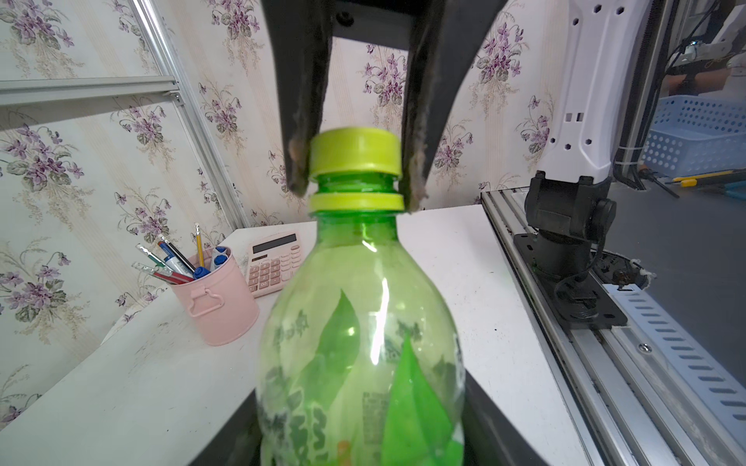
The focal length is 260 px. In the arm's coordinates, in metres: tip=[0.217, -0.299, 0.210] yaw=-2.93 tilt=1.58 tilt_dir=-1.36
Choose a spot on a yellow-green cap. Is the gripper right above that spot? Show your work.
Yellow-green cap: at (355, 153)
Going straight down, the gripper lands at: (368, 377)
Offset right in the picture: about 0.011 m (as if seen from straight overhead; perspective puts the point's pixel left of the landing spot)
Offset up in the picture: about 0.010 m
Picture right, in the arm's axes = (cos(yaw), sin(yaw)) = (cos(-2.93), sin(-2.93)) = (-0.978, -0.210)
Picture up, in the arm's axes = (-sin(yaw), cos(yaw)) = (0.210, -0.978)
Move = offset right * picture right + offset up * picture up = 0.011 * (-0.978, -0.210) + 0.010 * (0.210, -0.978) = (-0.009, -0.012) m
New position = tip + move = (0.217, -0.299) + (-0.009, -0.012) = (0.208, -0.311) m
Distance to move = sqrt((-0.009)^2 + (-0.012)^2) = 0.015 m
Lined up (within 0.02 m)? 0.015 < 0.02, so yes
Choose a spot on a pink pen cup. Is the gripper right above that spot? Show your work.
Pink pen cup: at (217, 298)
Going straight down, the gripper lands at: (368, 377)
Offset right in the picture: about -0.244 m
Offset up in the picture: about 0.235 m
Picture right, in the arm's axes = (cos(yaw), sin(yaw)) = (cos(-2.93), sin(-2.93)) = (-0.978, -0.210)
Picture up, in the arm's axes = (-sin(yaw), cos(yaw)) = (0.210, -0.978)
Move = offset right * picture right + offset up * picture up = -0.244 * (-0.978, -0.210) + 0.235 * (0.210, -0.978) = (0.288, -0.179) m
New position = tip + move = (0.217, -0.299) + (0.288, -0.179) = (0.505, -0.478) m
Distance to move = sqrt(0.288^2 + (-0.179)^2) = 0.339 m
Lined up (within 0.02 m)? 0.339 >= 0.02, so no
